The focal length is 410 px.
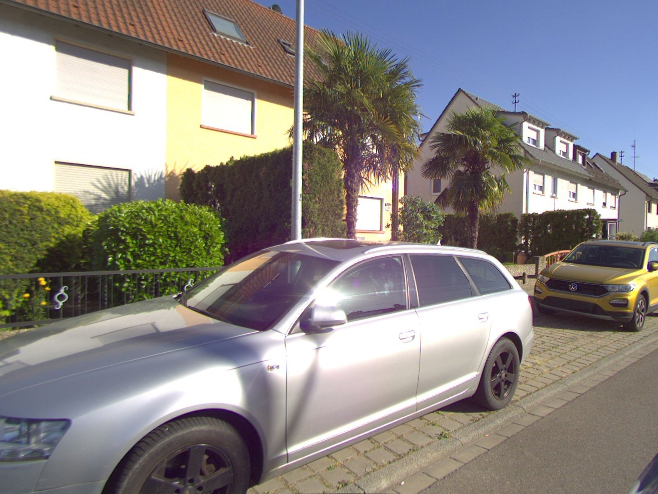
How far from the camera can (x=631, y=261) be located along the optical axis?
8.16 metres

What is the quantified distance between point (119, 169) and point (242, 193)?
4.53 meters

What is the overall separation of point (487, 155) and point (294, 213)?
8070mm

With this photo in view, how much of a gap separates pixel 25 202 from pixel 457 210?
1098 centimetres

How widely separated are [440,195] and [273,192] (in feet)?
25.1

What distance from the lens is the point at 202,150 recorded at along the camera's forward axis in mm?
11711

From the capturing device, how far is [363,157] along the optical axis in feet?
30.1

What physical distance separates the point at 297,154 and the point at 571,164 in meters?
25.6

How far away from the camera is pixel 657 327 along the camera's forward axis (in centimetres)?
718

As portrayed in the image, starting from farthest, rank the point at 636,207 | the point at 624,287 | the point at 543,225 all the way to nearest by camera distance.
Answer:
the point at 636,207 → the point at 543,225 → the point at 624,287

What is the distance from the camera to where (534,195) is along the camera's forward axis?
24.0m

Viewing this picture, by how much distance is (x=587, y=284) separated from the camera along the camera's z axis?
766cm

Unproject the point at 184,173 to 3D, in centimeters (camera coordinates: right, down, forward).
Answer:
(-355, -175, 1023)

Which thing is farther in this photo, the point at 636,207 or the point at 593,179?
the point at 636,207

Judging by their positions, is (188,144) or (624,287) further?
(188,144)

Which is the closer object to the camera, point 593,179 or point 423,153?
point 423,153

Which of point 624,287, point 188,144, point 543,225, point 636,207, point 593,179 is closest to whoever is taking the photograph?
point 624,287

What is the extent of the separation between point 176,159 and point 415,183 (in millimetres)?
21345

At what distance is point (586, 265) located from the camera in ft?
24.6

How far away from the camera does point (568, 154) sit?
94.6 ft

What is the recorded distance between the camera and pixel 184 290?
3.48 m

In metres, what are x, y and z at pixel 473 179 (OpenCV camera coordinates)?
(4.23, -1.91, 11.75)

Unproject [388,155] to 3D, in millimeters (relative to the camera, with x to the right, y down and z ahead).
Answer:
(1228, -1825, 8423)
